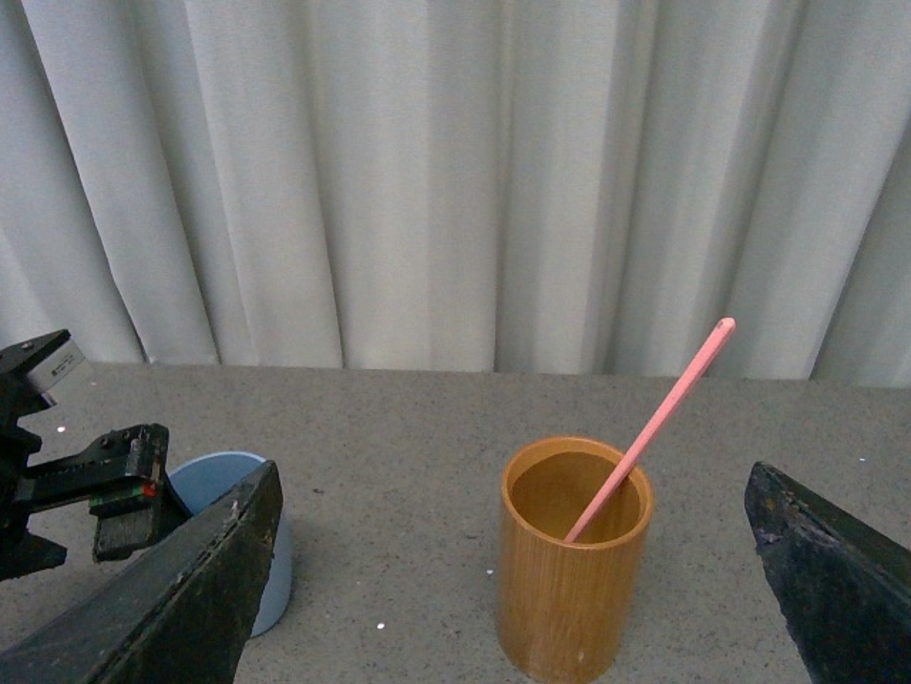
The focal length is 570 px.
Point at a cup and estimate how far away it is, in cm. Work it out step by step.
Position in the image: (564, 592)
Edges: (501, 558), (637, 562)
Size in the image = sqrt((637 - 501)^2 + (562 - 558)^2) = 136 px
Real size: about 7.3 cm
Depth = focal length * real size / size in the image = 570 * 7.3 / 136 = 30.6 cm
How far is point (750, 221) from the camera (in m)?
0.590
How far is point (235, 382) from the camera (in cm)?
61.6
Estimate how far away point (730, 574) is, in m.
0.409
